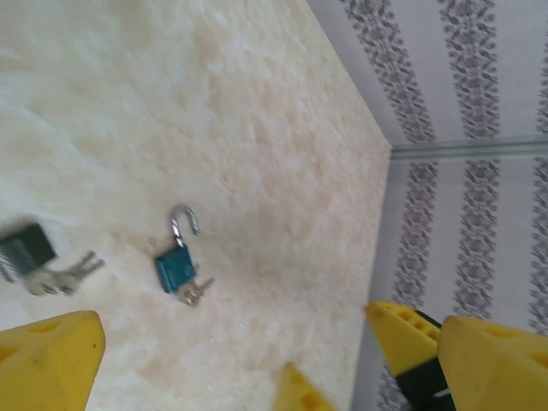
<question>How much extra depth does the surface at (489, 103) have over the surface at (273, 166)? Report lengths in millimetres. Reply in plain English.</question>
<answer>The surface at (489, 103) is farther from the camera than the surface at (273, 166) by 213 millimeters.</answer>
<question>At what distance from the camera does the surface at (167, 351) appear? Report lengths in millimetres. Reply in plain English.</question>
<answer>The distance between the lens and the surface at (167, 351) is 332 millimeters.</answer>
<question>how far is the surface at (489, 103) from the surface at (224, 300) in real life
Report lengths in millimetres. Reply in plain English.</question>
<answer>Between the surface at (224, 300) and the surface at (489, 103), the distance is 660 millimeters.</answer>
<question>Calculate the distance from the surface at (273, 166) to the surface at (166, 184). Report lengths in millimetres. Reply in plain English.</question>
<answer>Going straight from the surface at (273, 166) to the surface at (166, 184) covers 179 millimeters.</answer>
<question>Could you estimate how far the surface at (21, 324) is from the camera? Report lengths in millimetres. Reply in plain English.</question>
<answer>Looking through the camera, the surface at (21, 324) is about 232 millimeters away.</answer>
<question>How far off is the surface at (21, 324) from the surface at (167, 351)? Report lengths in millimetres. Reply in plain English.</question>
<answer>The real-world distance between the surface at (167, 351) and the surface at (21, 324) is approximately 137 millimeters.</answer>
<question>Roughly how much farther back than the surface at (224, 300) is the surface at (533, 23)? Report lengths in millimetres. Reply in plain English.</question>
<answer>With the surface at (224, 300) set to zero depth, the surface at (533, 23) sits at 106 millimeters.</answer>
